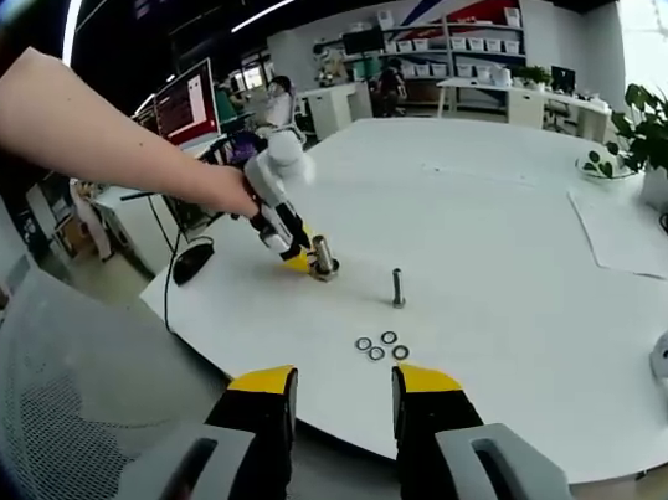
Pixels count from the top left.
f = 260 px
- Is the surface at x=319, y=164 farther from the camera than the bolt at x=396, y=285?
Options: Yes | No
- Yes
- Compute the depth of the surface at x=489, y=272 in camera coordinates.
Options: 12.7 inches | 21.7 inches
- 12.7 inches
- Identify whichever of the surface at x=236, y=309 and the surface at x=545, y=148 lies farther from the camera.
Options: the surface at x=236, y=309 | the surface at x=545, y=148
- the surface at x=545, y=148
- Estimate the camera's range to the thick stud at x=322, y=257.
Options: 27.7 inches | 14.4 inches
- 14.4 inches
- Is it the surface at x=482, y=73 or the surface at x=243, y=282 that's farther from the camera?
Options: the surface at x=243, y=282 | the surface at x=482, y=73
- the surface at x=482, y=73
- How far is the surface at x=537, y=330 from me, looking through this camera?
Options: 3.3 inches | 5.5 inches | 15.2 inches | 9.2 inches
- 9.2 inches
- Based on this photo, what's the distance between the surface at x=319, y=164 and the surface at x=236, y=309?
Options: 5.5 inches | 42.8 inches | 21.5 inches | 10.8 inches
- 21.5 inches
